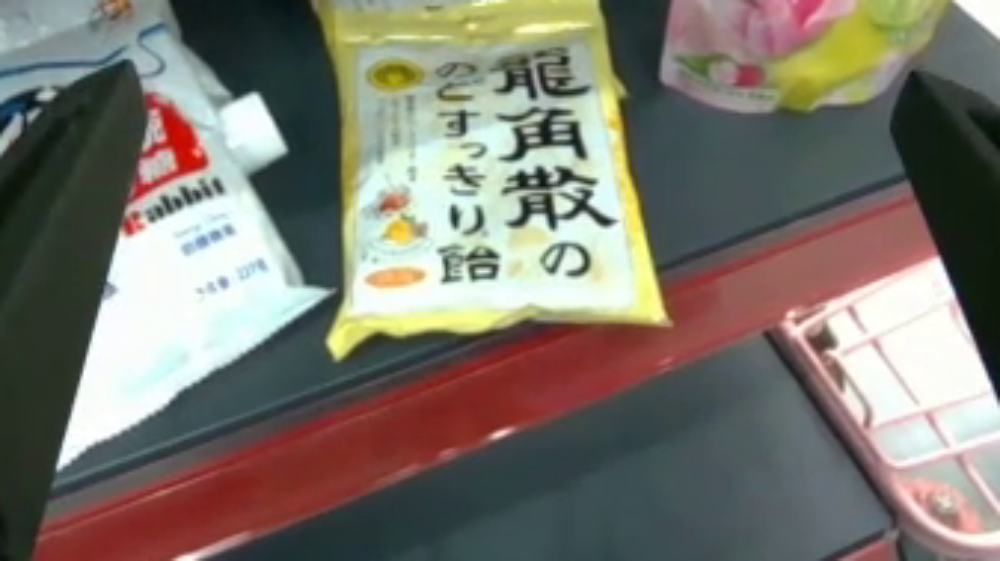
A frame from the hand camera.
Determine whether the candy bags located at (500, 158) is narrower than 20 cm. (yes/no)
Yes.
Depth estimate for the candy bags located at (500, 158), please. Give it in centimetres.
41.9
